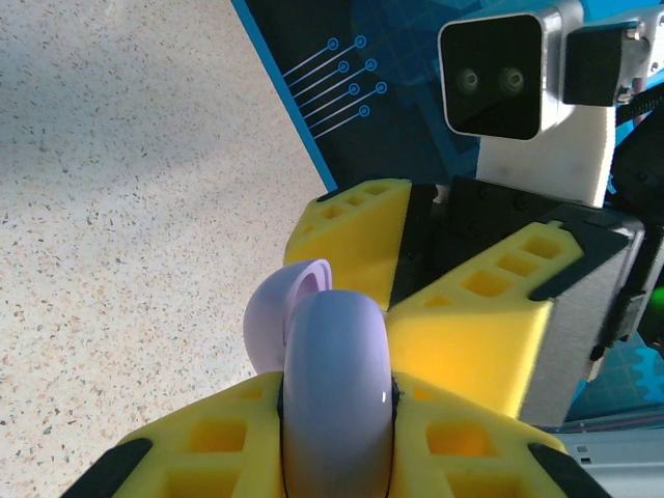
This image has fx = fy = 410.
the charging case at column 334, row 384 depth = 0.067 meters
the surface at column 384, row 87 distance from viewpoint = 0.615 meters
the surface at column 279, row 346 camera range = 0.098 meters
